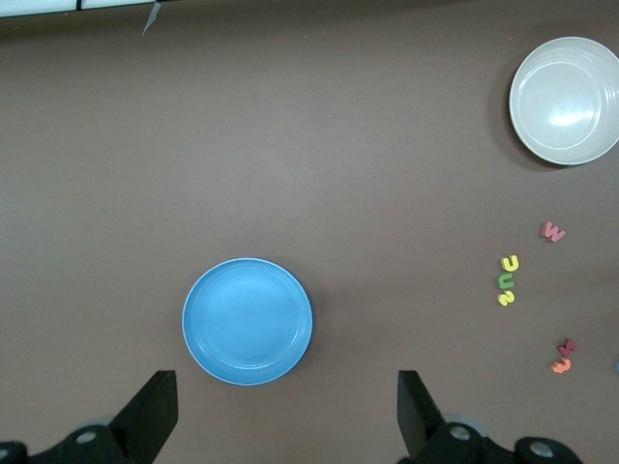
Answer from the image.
* **distance camera to pixel (x=469, y=161) (mm):** 601
* **sensor-to-pixel (x=219, y=149) distance (mm):** 582
* **pixel (x=339, y=79) depth (mm):** 585
* **3D dist pixel (x=219, y=149) to pixel (x=469, y=161) (mm):** 399
* **measured depth of pixel (x=390, y=314) (mm):** 607
* **pixel (x=162, y=141) camera distance (mm):** 577
* **camera depth of pixel (x=115, y=118) (mm):** 572
* **range pixel (x=390, y=314) to pixel (x=162, y=141) (mm):** 452
